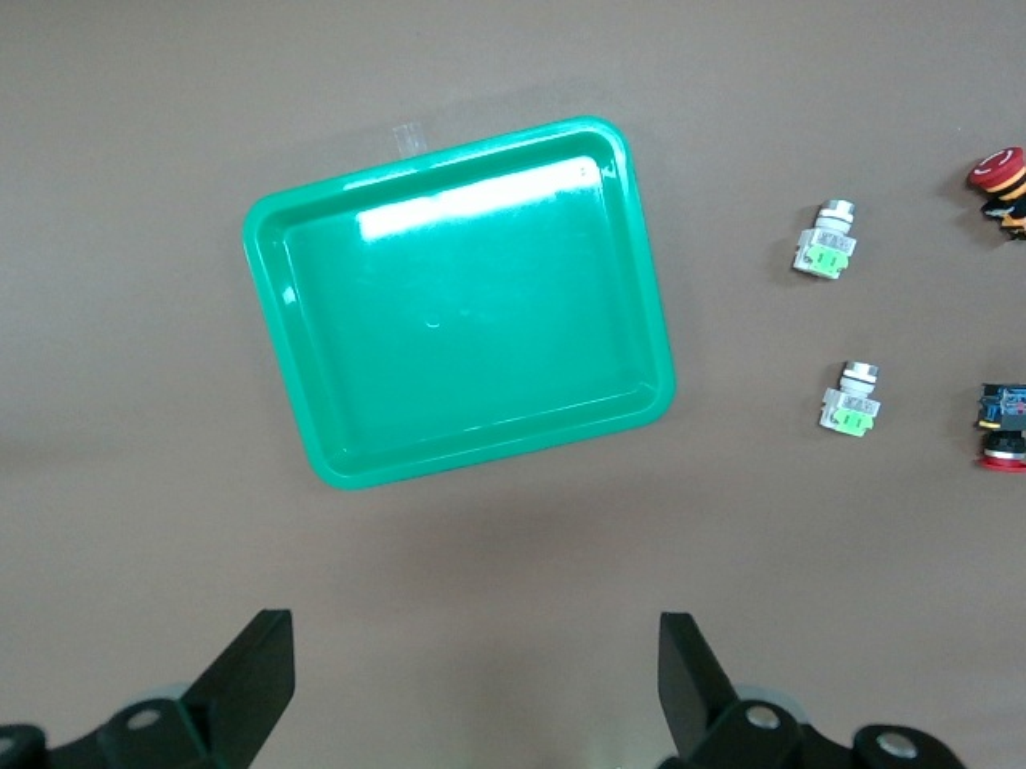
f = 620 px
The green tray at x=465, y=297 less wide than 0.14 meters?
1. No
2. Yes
1
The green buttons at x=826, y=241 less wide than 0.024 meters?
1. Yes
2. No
2
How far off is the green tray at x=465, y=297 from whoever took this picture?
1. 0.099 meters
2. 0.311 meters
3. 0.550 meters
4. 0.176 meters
3
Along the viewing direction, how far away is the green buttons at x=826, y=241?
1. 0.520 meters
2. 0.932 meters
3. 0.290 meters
1
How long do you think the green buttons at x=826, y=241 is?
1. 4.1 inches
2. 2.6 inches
2
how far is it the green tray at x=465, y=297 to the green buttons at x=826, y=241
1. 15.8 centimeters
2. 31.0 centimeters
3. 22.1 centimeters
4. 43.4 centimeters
2
